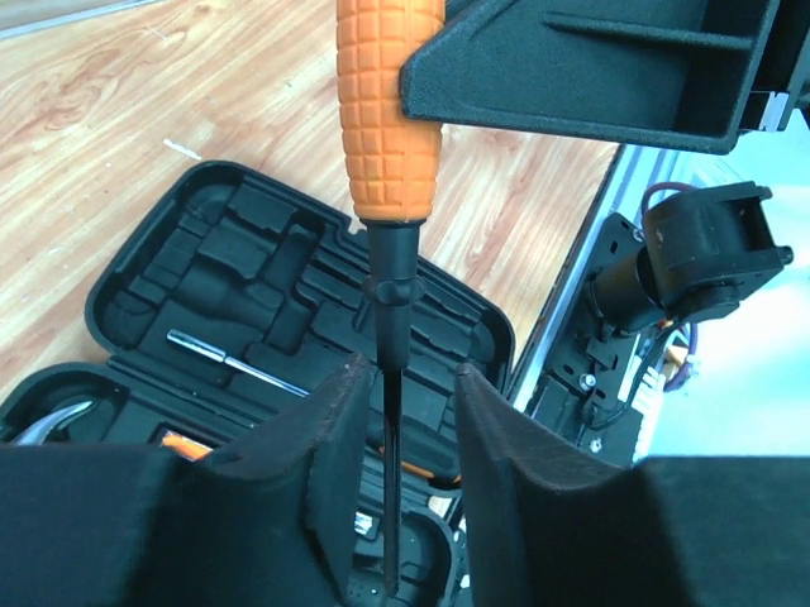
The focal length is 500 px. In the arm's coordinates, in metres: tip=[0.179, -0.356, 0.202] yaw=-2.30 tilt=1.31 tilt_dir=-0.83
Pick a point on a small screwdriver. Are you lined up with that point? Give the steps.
Small screwdriver: at (392, 151)
Where the gripper would land if lowered vertically: (410, 369)
Offset right in the image: about -0.024 m
Offset up in the image: about 0.035 m
Image right, in the arm's axes = (cos(yaw), sin(yaw)) = (cos(-2.30), sin(-2.30)) = (-0.666, -0.746)
Image up, in the arm's axes = (-sin(yaw), cos(yaw)) = (0.746, -0.666)
Move = offset right * image right + offset up * image up = -0.024 * (-0.666, -0.746) + 0.035 * (0.746, -0.666) = (0.042, -0.005) m
Goal = tip + move = (0.179, -0.356) + (0.042, -0.005) = (0.221, -0.361) m
Distance to move = sqrt(0.042^2 + (-0.005)^2) = 0.042 m
Lined up (within 0.02 m)? 0.042 >= 0.02, so no
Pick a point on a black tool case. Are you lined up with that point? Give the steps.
Black tool case: at (241, 262)
Where the gripper would land if lowered vertically: (410, 369)
Offset right in the image: about -0.056 m
Offset up in the image: about 0.104 m
Image right, in the arm's axes = (cos(yaw), sin(yaw)) = (cos(-2.30), sin(-2.30)) = (-0.666, -0.746)
Image up, in the arm's axes = (-sin(yaw), cos(yaw)) = (0.746, -0.666)
Move = offset right * image right + offset up * image up = -0.056 * (-0.666, -0.746) + 0.104 * (0.746, -0.666) = (0.115, -0.027) m
Goal = tip + move = (0.179, -0.356) + (0.115, -0.027) = (0.294, -0.383) m
Distance to move = sqrt(0.115^2 + (-0.027)^2) = 0.118 m
Lined up (within 0.02 m)? 0.118 >= 0.02, so no
